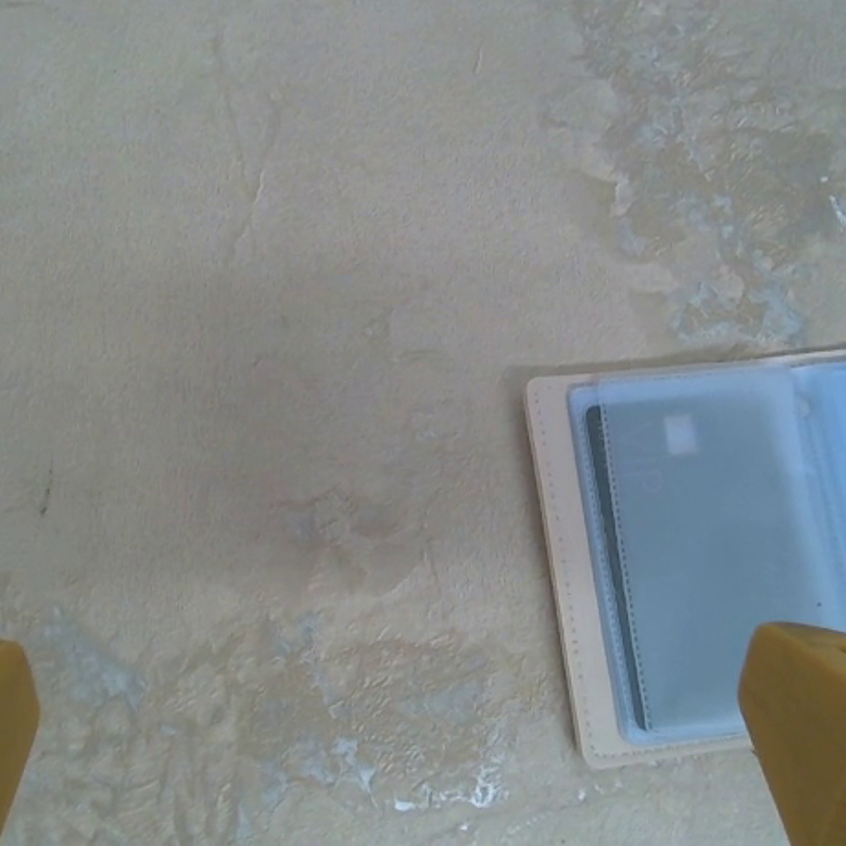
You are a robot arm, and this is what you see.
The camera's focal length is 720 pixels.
(1) Which way is the card holder at x=748, y=553 from the gripper, left or right?
Solution: right
(2) how far is the card holder at x=748, y=553 in front of gripper along the direction its pointing
Answer in centimeters.
Solution: 9.3
(3) left/right distance from the fingertips to the grey card at x=693, y=553
Answer in centimeters.
Solution: 8.9 right
(4) How far is the grey card at x=693, y=553 in front of your fingers, counting only the gripper's forward direction (centimeters)?
Solution: 9.3
